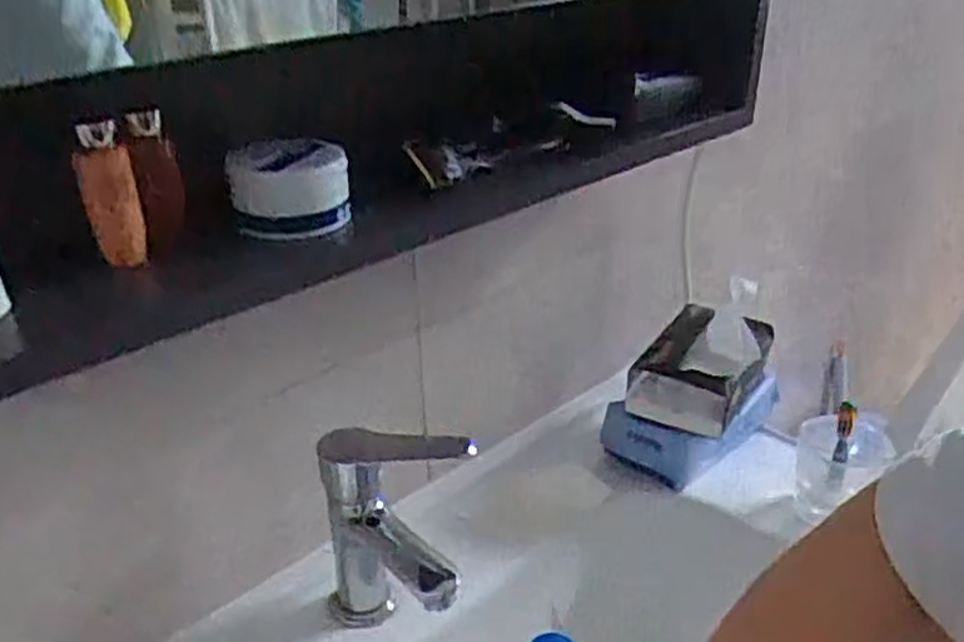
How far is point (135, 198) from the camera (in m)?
0.47
